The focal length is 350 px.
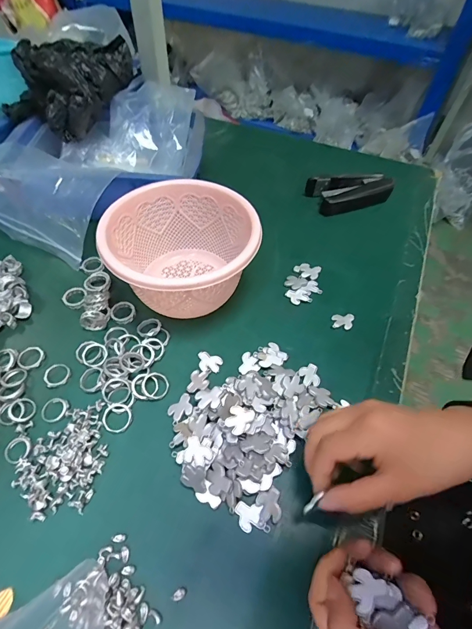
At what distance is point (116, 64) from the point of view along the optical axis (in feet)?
1.50

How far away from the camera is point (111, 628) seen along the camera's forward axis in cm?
22.2

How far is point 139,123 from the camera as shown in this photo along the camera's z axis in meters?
0.50

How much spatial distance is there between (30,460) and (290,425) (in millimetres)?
213

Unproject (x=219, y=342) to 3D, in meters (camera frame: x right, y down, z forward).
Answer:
(-0.016, 0.027, 0.348)

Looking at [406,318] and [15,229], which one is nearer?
[406,318]

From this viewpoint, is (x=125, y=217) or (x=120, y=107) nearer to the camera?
(x=125, y=217)

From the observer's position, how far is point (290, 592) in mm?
241

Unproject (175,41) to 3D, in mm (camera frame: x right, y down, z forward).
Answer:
(-347, -1573, 2022)

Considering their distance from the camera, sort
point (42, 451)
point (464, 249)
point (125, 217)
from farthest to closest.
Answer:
point (464, 249), point (125, 217), point (42, 451)

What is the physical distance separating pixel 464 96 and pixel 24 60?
2.05 m

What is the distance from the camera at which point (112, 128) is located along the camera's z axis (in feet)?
1.60

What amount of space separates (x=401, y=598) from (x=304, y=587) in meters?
0.07

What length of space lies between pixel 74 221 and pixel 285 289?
24.8cm

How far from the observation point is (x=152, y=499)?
0.890ft

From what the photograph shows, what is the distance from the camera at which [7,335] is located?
14.10 inches

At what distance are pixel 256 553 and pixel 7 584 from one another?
6.80 inches

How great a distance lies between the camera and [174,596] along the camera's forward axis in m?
0.23

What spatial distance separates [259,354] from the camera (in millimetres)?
342

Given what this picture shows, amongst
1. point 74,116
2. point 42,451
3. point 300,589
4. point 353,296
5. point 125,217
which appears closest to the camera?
point 300,589

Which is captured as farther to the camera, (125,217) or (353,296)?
(353,296)

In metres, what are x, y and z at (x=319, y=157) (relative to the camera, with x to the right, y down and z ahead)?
(0.137, -0.256, 0.571)

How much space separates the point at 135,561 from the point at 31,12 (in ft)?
7.86
